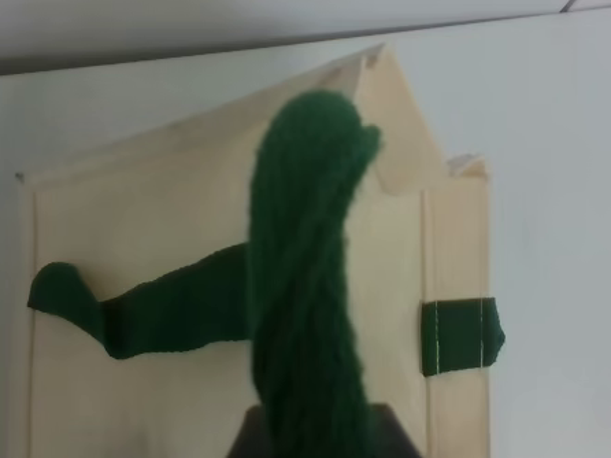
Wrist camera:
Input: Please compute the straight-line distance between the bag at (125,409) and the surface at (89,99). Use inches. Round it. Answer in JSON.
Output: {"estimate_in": 8}
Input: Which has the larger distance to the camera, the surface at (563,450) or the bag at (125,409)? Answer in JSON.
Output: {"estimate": "surface at (563,450)"}
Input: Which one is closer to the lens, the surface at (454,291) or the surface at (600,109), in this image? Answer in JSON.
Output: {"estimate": "surface at (454,291)"}
